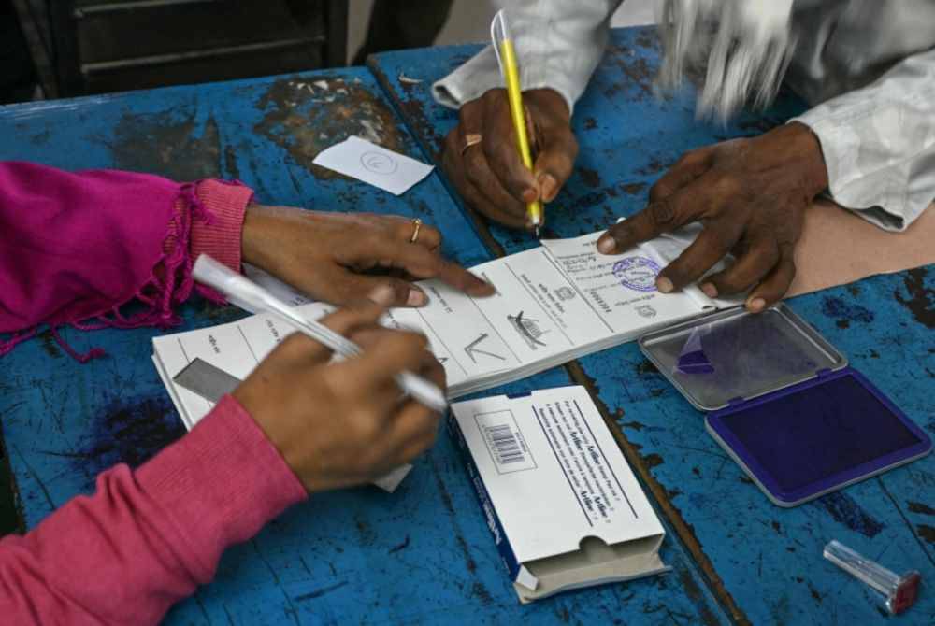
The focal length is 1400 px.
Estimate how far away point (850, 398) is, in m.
0.768
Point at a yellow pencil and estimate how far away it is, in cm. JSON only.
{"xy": [516, 105], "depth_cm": 84.3}
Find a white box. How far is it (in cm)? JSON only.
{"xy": [557, 491], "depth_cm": 70.1}
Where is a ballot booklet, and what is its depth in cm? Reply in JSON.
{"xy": [476, 331], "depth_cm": 77.7}
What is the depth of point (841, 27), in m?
0.956
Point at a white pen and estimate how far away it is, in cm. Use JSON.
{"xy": [304, 325], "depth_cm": 64.3}
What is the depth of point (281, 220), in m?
0.794
